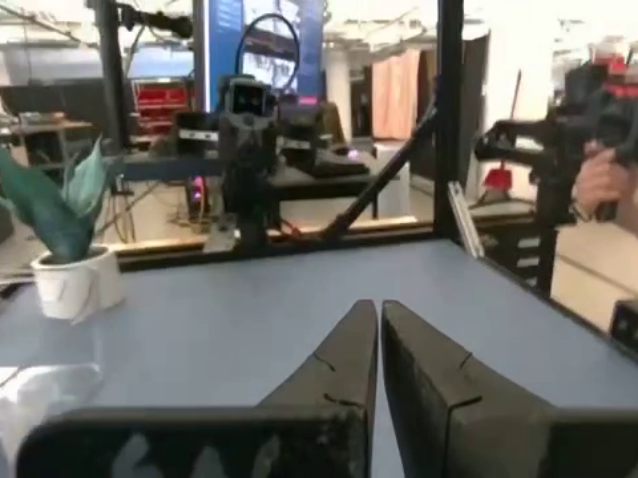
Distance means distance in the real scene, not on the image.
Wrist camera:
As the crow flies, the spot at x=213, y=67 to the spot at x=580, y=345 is 936 millimetres.
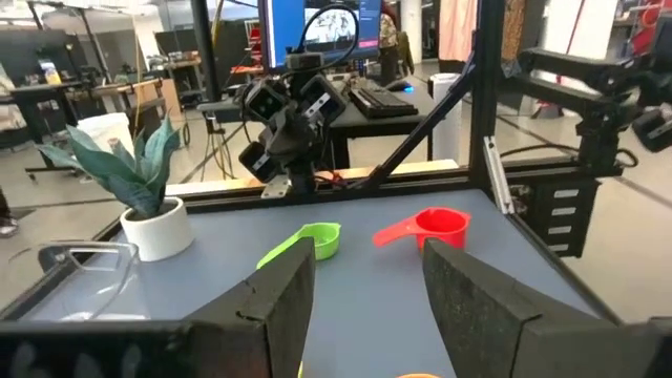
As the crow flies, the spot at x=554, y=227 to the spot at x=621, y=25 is 4392 millimetres.
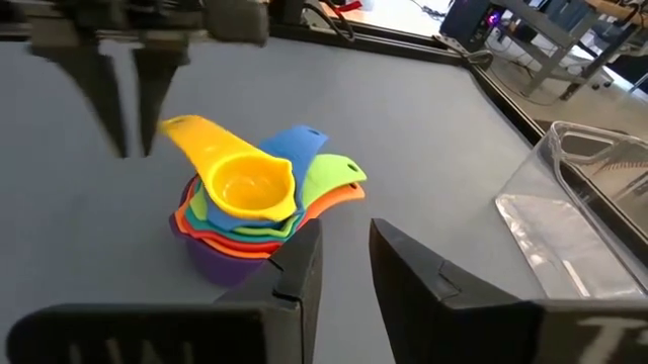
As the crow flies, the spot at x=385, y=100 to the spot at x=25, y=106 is 380 millimetres.
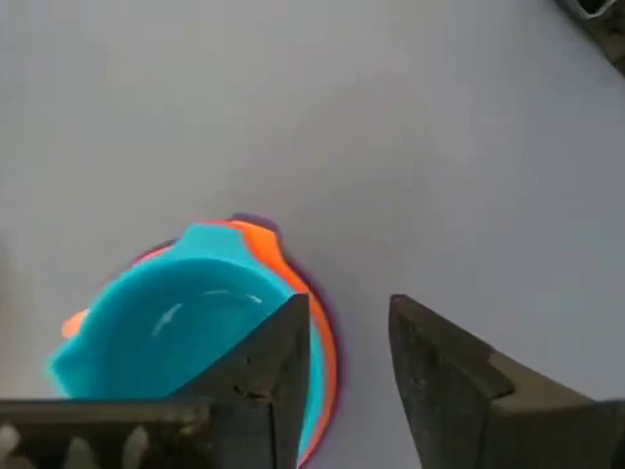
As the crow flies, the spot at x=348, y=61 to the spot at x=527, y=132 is 93 millimetres.
